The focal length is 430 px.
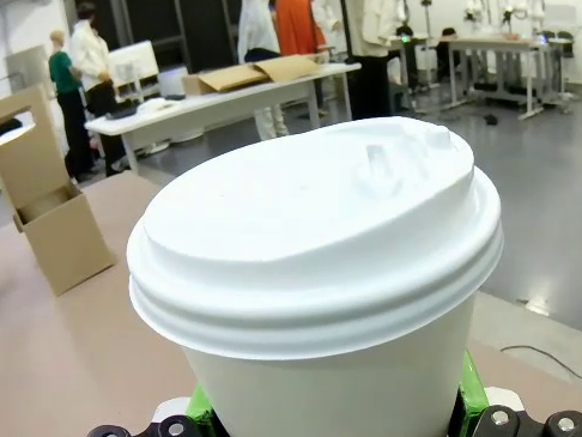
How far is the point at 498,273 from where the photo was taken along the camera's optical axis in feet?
5.821

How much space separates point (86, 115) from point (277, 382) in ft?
15.057

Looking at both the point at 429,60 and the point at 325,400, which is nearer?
the point at 325,400

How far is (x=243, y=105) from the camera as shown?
172.6 centimetres

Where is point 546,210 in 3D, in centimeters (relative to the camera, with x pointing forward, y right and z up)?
(220.4, 145.5, 6.8)

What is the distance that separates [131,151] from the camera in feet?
5.330

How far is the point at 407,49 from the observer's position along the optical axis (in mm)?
4422

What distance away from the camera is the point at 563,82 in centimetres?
418.2

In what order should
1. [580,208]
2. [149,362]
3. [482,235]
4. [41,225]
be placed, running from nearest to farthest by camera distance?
[482,235], [149,362], [41,225], [580,208]

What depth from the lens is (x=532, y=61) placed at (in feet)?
13.927

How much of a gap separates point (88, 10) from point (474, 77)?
4391 millimetres

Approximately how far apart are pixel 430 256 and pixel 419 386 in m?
0.030

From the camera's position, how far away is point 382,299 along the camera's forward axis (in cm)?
6.3

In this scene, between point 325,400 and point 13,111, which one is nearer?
point 325,400

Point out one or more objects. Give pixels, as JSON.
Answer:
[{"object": "domed white plastic sip lid", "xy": [317, 231]}]

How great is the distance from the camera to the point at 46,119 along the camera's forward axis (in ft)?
1.549

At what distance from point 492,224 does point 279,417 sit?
5.5 cm

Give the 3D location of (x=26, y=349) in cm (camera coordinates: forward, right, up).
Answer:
(35.5, -25.8, -12.0)
